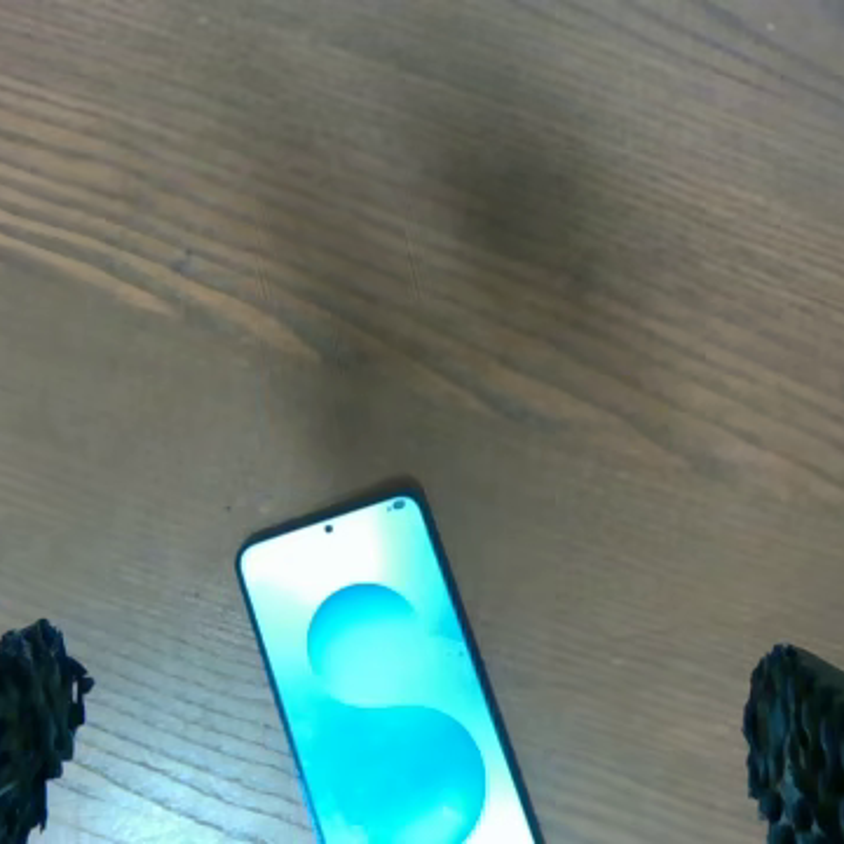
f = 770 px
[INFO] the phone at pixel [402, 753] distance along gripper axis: 12.6 cm.
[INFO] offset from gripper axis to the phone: 0.3 cm to the left and 15.9 cm down.
